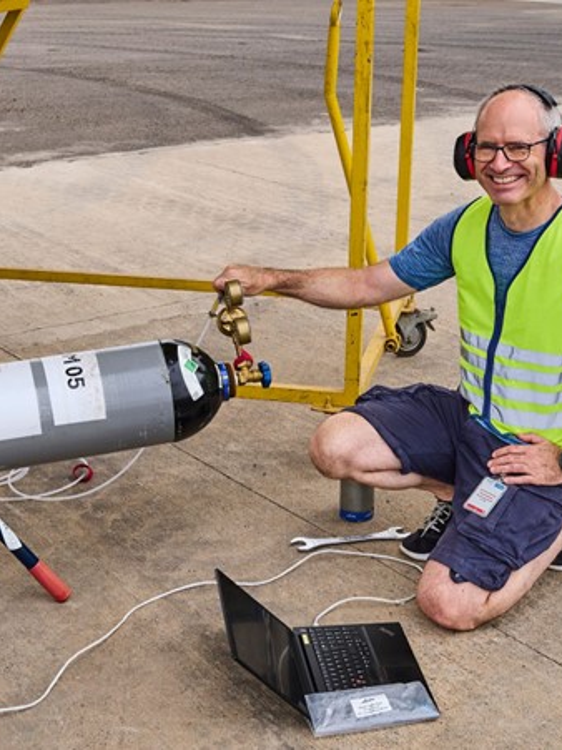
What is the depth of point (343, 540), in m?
3.83
